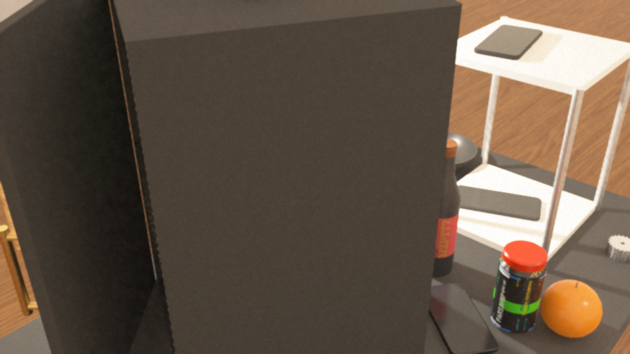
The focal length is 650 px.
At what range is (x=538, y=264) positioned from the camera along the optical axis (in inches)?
34.43

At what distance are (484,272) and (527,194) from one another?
257 mm

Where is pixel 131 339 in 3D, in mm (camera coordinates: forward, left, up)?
(920, 261, -232)

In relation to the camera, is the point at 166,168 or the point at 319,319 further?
the point at 319,319

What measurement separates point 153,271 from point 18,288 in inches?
14.21

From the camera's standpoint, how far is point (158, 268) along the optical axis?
1.030 meters

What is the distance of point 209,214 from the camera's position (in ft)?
2.072

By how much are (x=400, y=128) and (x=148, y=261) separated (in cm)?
51.8

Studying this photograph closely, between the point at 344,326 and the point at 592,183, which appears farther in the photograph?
the point at 592,183

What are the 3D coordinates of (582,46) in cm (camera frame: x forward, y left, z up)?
(105.7, -43.8, 21.5)

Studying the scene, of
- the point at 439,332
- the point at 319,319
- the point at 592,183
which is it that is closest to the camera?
the point at 319,319

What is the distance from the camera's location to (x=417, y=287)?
2.554ft

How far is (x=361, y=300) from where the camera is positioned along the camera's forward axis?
29.84 inches

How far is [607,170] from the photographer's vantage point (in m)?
1.171

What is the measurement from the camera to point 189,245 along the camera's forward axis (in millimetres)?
641

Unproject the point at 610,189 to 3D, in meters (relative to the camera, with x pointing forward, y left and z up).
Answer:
(2.652, -1.215, -0.051)

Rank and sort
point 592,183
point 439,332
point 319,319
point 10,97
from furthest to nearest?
point 592,183 > point 439,332 > point 319,319 > point 10,97

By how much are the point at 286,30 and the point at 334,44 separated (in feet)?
0.159

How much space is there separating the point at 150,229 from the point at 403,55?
0.540 m

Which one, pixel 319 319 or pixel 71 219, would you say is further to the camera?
pixel 319 319

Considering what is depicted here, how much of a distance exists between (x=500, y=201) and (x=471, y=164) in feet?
0.585

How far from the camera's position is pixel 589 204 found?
121.1cm

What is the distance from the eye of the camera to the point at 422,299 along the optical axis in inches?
31.17
